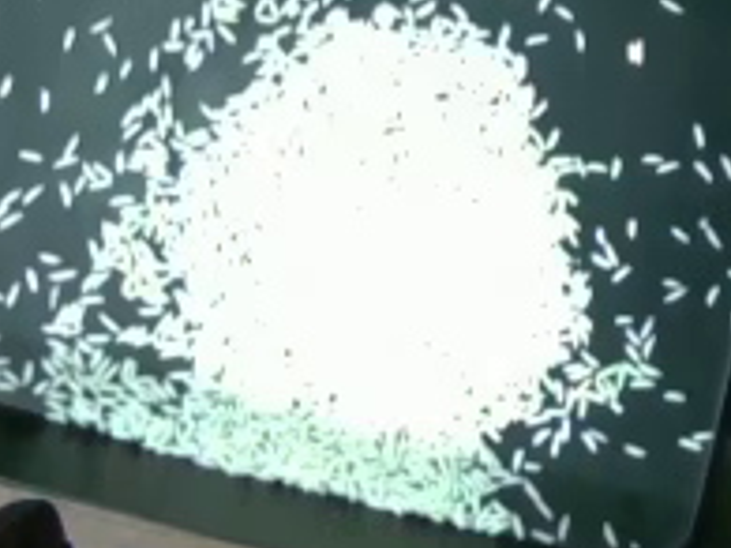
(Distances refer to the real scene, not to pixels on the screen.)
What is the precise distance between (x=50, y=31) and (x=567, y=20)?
14.2cm

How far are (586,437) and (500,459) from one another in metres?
0.02

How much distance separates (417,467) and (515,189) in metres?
0.08

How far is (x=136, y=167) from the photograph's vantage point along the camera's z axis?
1.154ft

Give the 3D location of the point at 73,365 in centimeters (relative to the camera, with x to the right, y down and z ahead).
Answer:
(-7.3, 2.3, 35.2)

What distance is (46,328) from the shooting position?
0.35 meters

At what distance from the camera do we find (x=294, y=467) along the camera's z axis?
1.110 feet

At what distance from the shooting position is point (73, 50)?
0.36 m

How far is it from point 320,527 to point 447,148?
0.10m

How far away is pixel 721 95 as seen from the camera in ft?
1.06

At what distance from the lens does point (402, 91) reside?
339mm

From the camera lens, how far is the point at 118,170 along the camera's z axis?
1.157ft

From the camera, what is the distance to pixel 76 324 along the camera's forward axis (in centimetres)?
35.3

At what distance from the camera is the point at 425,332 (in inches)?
13.14

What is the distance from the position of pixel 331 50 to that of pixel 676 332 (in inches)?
4.79

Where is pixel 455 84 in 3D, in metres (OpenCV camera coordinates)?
(0.025, -0.052, 0.336)

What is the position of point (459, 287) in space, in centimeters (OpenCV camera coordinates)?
(2.6, 0.3, 33.3)
